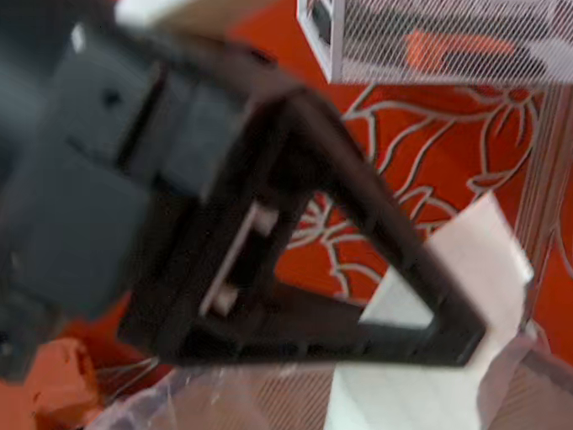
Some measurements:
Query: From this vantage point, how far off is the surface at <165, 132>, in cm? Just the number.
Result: 10.5
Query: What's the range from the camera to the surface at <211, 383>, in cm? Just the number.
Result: 26.4
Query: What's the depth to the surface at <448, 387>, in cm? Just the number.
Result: 15.4
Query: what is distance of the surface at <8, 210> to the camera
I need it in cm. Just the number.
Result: 11.1
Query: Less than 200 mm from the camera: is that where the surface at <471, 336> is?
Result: yes
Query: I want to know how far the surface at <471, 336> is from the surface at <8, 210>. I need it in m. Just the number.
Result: 0.106
